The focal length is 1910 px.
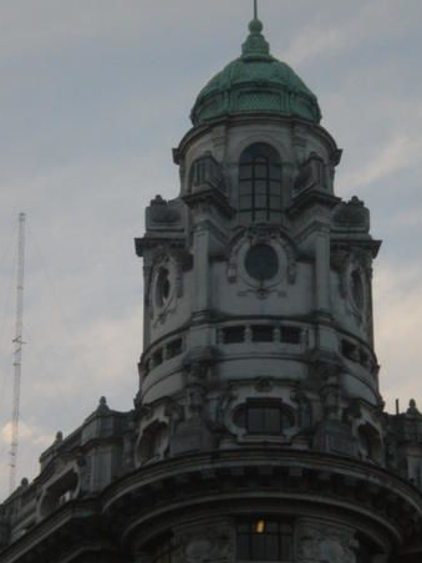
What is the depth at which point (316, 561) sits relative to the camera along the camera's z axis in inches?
3077

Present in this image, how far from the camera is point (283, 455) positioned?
78.8 metres

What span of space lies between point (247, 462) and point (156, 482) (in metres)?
4.05

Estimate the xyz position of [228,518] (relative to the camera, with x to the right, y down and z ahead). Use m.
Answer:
(0.72, 9.86, 79.18)

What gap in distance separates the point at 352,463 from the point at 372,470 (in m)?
1.01

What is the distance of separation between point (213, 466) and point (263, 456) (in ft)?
6.93

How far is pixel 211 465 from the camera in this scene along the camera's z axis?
259 ft

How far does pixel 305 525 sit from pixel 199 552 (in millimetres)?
4541

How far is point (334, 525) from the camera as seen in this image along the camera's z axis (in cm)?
7970

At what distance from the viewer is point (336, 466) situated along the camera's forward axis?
79.2m

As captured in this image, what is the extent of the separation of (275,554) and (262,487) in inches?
111

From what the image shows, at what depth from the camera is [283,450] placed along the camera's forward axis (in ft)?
258

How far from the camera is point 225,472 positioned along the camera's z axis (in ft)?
259

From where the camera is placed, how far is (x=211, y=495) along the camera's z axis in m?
79.4

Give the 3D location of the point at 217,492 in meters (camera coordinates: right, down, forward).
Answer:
(0.26, 8.78, 79.31)

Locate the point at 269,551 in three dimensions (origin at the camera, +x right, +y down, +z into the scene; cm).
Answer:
(242, 1113, 7867)

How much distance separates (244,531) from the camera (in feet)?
260

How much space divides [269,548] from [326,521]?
2742 millimetres
